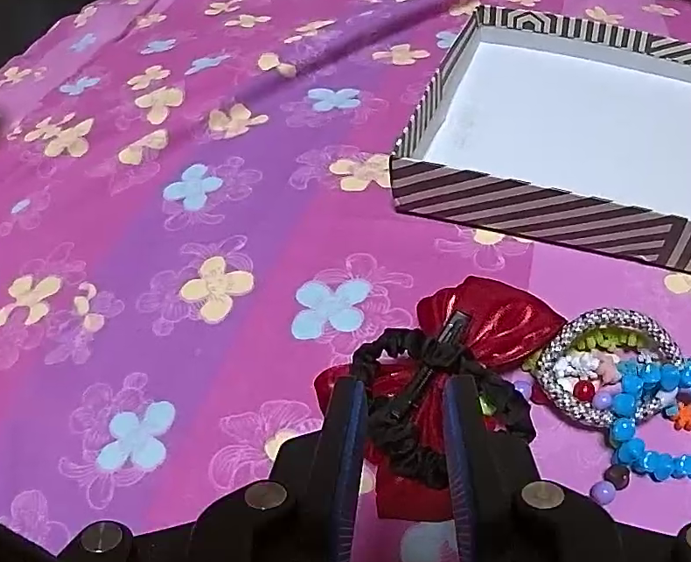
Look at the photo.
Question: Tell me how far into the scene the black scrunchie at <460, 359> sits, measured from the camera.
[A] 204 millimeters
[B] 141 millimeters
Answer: [A]

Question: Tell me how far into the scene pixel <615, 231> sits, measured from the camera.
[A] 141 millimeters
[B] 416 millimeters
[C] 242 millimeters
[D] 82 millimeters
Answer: [C]

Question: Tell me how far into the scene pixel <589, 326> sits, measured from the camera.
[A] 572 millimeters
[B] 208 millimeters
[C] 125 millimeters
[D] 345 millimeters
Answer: [B]

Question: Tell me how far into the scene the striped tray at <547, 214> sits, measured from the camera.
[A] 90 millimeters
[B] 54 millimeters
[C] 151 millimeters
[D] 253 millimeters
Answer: [D]

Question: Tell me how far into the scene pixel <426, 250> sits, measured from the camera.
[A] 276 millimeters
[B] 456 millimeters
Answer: [A]

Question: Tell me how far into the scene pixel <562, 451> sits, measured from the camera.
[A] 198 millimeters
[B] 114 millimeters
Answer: [A]

